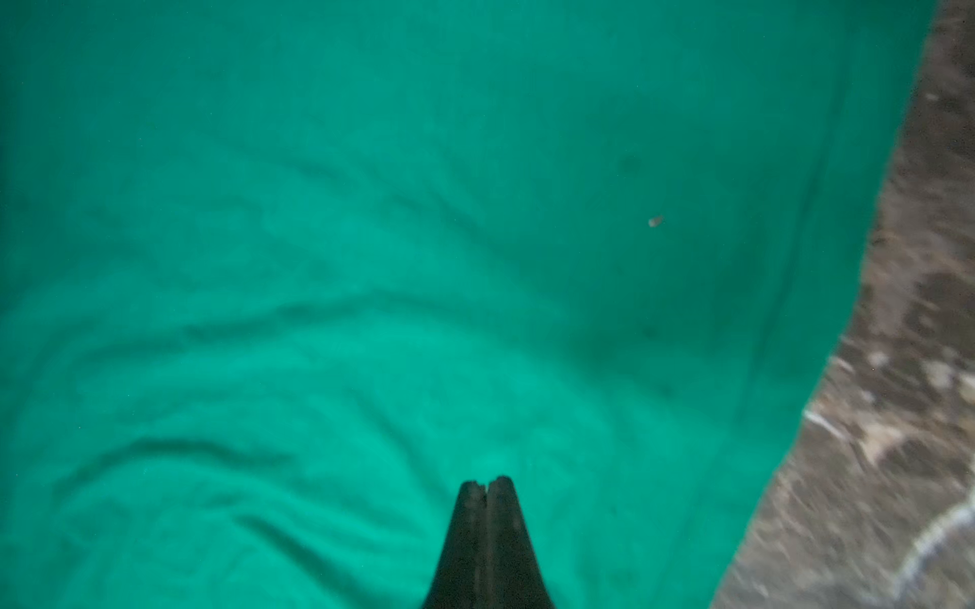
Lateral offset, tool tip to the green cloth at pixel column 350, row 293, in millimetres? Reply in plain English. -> About 60mm left.
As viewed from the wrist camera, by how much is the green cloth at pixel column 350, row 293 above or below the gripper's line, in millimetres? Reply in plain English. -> Moving 25mm up aligns it.
